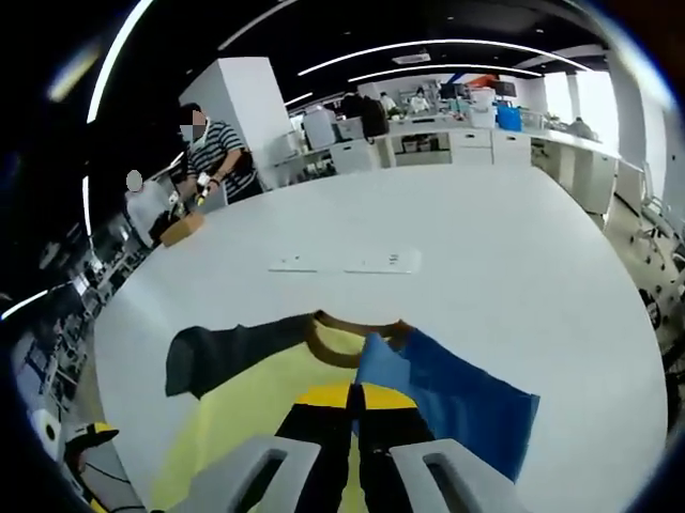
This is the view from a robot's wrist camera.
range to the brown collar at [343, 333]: 28 centimeters.
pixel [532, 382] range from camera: 16 centimeters.
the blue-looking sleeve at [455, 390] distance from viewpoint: 19 centimeters.
